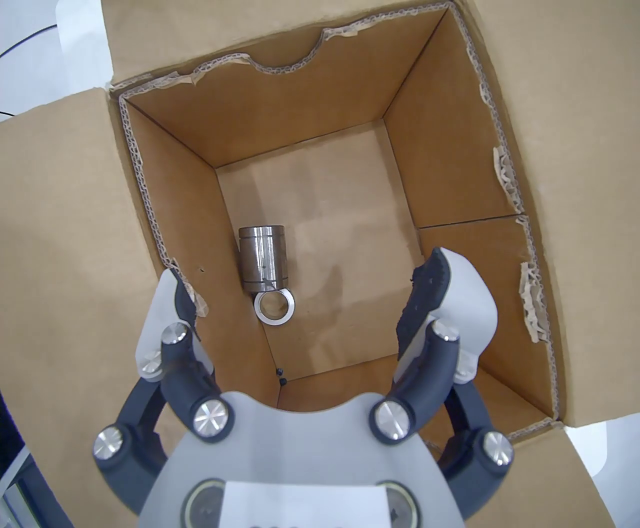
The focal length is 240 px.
The object referred to as the shiny metal cylinder at (x=263, y=248) is roughly 0.07 m long.
The shiny metal cylinder at (x=263, y=248) lies at roughly 0.25 m from the camera.
The real width of the shiny metal cylinder at (x=263, y=248) is roughly 0.05 m.
